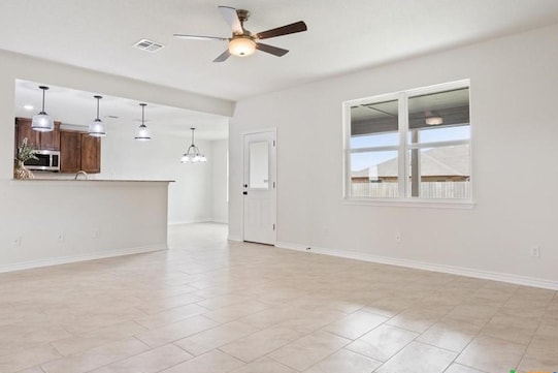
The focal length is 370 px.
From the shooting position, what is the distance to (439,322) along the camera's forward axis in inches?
115

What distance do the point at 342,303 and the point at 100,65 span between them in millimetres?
4350

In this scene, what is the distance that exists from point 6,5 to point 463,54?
16.0ft

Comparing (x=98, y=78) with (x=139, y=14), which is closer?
(x=139, y=14)

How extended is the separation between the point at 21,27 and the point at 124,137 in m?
5.95

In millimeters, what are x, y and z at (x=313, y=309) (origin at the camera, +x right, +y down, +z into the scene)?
(286, 1043, 3190)

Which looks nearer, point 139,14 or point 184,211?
point 139,14

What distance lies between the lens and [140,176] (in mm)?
9805

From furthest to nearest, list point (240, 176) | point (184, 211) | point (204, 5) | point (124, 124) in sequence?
point (184, 211) > point (124, 124) > point (240, 176) > point (204, 5)

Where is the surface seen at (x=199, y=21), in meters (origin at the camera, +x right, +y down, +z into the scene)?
(-0.80, -1.65, 3.65)

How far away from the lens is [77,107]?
6906 millimetres

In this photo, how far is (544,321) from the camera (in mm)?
2987

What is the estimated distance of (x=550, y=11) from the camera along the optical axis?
142 inches

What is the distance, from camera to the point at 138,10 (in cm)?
344

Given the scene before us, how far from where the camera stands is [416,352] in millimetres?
2398

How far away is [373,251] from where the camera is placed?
528 cm

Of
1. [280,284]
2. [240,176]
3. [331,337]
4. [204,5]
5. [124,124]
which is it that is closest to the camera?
[331,337]

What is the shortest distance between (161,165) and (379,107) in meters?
6.77

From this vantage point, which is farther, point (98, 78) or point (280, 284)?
point (98, 78)

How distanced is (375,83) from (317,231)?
2.40m

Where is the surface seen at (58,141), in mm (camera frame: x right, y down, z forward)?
(-4944, -1014, 8090)

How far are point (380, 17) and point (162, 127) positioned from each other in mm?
6683

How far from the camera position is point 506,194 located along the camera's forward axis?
4239 millimetres
